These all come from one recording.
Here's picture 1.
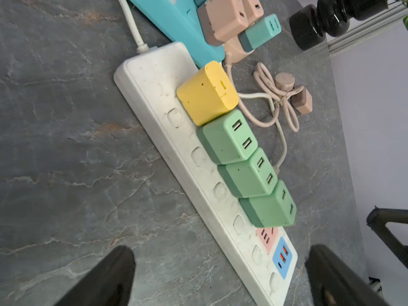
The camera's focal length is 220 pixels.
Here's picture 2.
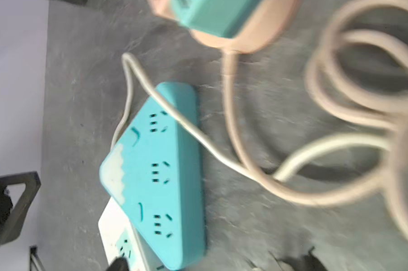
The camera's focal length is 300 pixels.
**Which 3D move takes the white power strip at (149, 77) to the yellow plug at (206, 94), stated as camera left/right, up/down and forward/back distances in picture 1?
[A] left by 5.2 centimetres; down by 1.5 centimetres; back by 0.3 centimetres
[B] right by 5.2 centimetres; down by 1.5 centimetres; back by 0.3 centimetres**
[B]

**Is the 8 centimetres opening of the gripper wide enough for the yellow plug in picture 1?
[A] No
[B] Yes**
[B]

